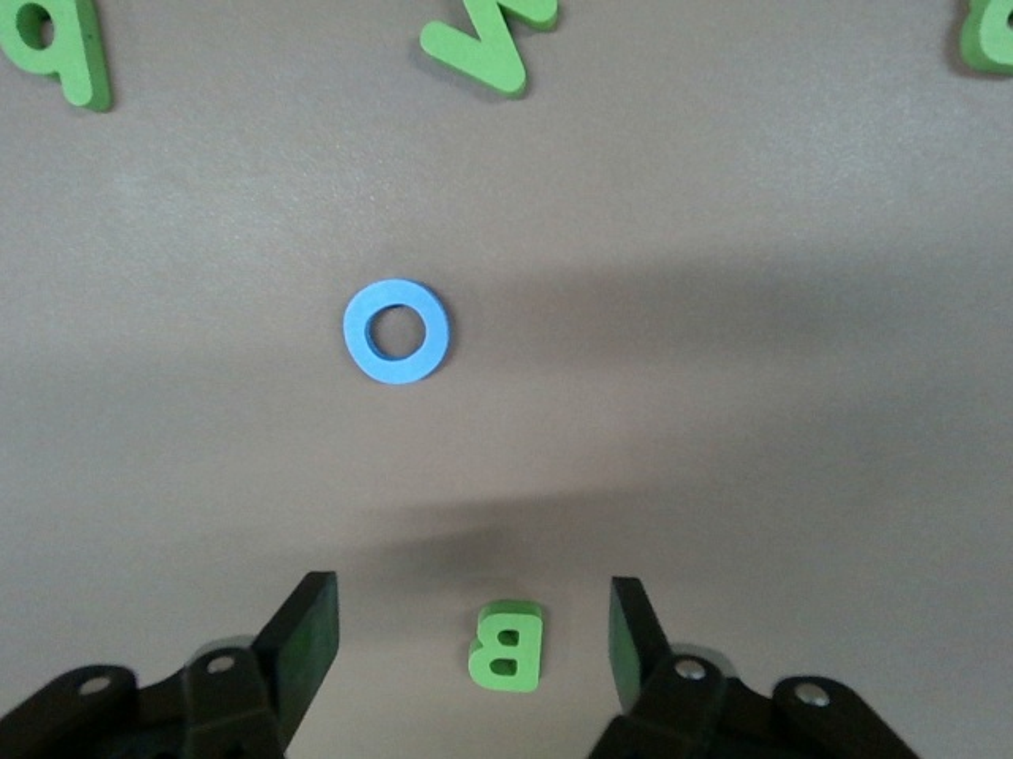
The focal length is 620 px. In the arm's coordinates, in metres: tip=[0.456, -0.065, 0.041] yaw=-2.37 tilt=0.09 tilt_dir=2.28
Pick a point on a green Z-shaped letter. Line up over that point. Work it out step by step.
Green Z-shaped letter: at (486, 59)
Where the gripper would land: (482, 540)
Offset right in the image ≈ 0.006 m
Offset up in the image ≈ 0.151 m
Image right, in the arm's axes = (cos(yaw), sin(yaw)) = (cos(-2.37), sin(-2.37)) = (-0.717, -0.697)
Image up, in the arm's axes = (-sin(yaw), cos(yaw)) = (0.697, -0.717)
Move = offset right × image right + offset up × image up = 0.006 × (-0.717, -0.697) + 0.151 × (0.697, -0.717) = (0.101, -0.112) m
New position = tip + move = (0.456, -0.065) + (0.101, -0.112) = (0.557, -0.177) m
Length of the move = √(0.101² + (-0.112)²) = 0.151 m
Lined up already (within 0.02 m)? 0.151 ≥ 0.02, so no
